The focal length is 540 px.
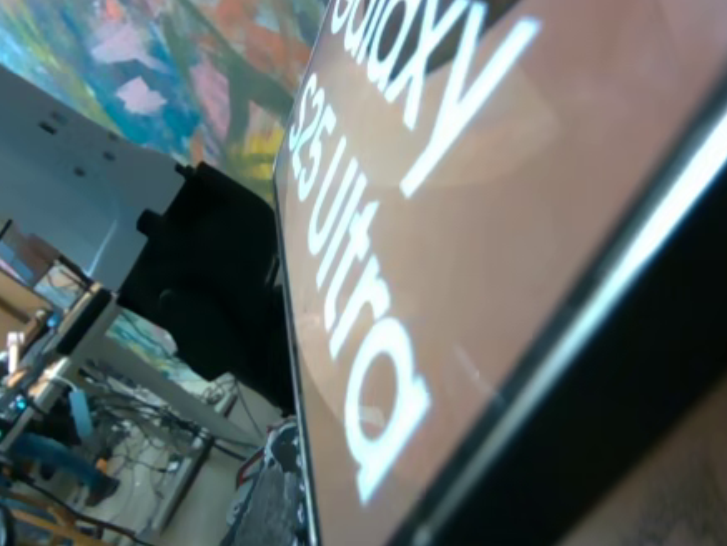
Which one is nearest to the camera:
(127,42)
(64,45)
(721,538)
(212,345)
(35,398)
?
(721,538)

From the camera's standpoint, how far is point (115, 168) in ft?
0.843

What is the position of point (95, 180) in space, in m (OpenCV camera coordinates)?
(-0.130, -0.045, 0.249)

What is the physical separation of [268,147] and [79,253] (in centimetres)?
90.8

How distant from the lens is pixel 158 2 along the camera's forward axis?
3.038 ft

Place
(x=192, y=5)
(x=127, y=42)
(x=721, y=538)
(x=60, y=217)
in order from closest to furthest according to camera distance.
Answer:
1. (x=721, y=538)
2. (x=60, y=217)
3. (x=192, y=5)
4. (x=127, y=42)

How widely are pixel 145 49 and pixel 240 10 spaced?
0.902ft

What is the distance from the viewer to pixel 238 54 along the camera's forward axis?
37.70 inches

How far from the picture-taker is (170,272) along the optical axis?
0.265 m

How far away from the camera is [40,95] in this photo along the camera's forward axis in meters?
0.249

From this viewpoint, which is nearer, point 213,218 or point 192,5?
point 213,218

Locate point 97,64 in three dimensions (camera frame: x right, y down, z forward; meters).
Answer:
(-0.584, -0.459, 1.125)

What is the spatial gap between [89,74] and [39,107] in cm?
109.4

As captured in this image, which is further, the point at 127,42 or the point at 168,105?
the point at 168,105

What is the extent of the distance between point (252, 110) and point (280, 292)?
2.786ft

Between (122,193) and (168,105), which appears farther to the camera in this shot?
(168,105)

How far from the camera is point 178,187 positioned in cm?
27.4

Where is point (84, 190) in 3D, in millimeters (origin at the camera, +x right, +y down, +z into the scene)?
(-133, -39, 245)

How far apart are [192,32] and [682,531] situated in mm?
1021

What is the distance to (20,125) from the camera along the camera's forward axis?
237mm

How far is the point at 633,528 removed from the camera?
195 millimetres

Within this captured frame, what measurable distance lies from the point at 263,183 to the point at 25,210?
3.288 ft

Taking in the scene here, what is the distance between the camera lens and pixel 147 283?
0.261 m
